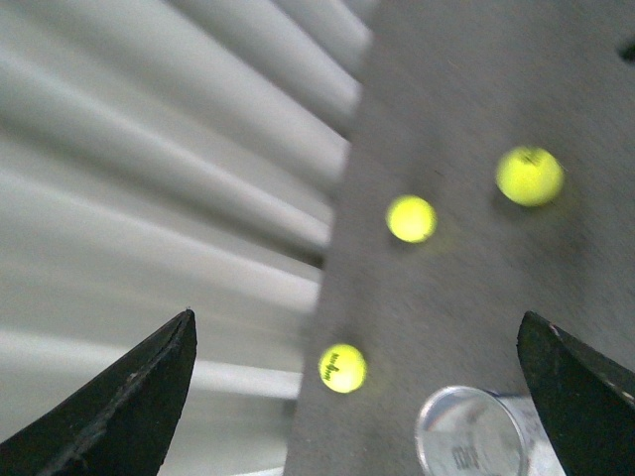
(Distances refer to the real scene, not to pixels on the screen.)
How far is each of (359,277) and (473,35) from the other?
0.442 m

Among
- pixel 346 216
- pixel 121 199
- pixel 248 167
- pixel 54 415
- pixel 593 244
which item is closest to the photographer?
pixel 54 415

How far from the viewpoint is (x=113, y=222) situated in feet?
1.564

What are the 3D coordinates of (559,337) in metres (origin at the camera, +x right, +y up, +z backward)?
(0.054, -0.021, -0.088)

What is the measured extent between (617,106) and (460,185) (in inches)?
7.63

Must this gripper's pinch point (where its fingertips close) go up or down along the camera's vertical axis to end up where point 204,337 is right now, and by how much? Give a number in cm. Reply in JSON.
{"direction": "down", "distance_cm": 10.9}

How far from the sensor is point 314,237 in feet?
2.288

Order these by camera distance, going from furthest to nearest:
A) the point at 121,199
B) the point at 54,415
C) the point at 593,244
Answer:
the point at 121,199
the point at 593,244
the point at 54,415

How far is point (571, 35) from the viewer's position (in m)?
0.521

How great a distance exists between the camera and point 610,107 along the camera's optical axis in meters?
0.452

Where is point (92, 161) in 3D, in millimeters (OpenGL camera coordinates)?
(-263, 97, -461)

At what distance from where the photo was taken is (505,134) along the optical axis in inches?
21.03

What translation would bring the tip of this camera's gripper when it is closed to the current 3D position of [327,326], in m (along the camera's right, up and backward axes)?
(0.009, -0.119, -0.569)

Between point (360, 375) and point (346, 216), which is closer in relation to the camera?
point (360, 375)

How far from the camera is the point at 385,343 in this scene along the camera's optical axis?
57.0cm

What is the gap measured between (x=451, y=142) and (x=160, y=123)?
0.418 meters

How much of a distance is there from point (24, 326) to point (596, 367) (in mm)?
490

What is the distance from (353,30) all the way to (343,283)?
1.558 feet

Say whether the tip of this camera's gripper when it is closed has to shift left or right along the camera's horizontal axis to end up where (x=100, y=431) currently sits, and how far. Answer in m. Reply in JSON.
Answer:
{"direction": "left", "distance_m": 0.044}

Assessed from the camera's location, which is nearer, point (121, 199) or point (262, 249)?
point (121, 199)

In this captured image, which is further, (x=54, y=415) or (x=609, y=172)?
(x=609, y=172)

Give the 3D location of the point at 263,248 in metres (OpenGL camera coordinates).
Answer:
(-0.085, -0.007, -0.628)

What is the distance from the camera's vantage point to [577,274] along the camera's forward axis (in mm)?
419

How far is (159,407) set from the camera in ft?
0.268

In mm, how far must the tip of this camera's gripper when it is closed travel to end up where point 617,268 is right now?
414

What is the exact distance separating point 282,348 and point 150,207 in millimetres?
301

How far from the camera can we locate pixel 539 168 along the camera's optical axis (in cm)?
42.9
